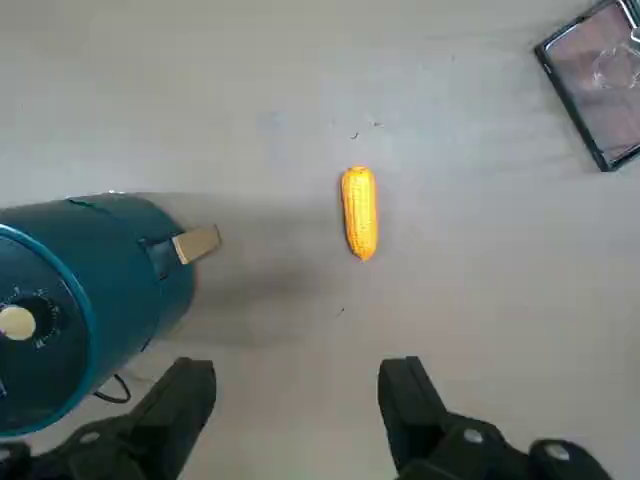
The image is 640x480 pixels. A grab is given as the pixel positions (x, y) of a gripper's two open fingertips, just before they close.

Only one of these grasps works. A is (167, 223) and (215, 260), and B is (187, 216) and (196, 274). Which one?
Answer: B

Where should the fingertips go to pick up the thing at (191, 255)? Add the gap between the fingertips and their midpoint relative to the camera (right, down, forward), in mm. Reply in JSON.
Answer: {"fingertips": [[182, 227], [198, 263]], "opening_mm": 51, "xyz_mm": [-169, 2, 493]}

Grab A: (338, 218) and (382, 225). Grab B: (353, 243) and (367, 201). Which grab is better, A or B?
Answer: A

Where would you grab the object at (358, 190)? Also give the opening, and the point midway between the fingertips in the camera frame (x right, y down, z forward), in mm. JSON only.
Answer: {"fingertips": [[338, 216], [381, 212]], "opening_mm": 64, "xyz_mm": [54, -44, 571]}

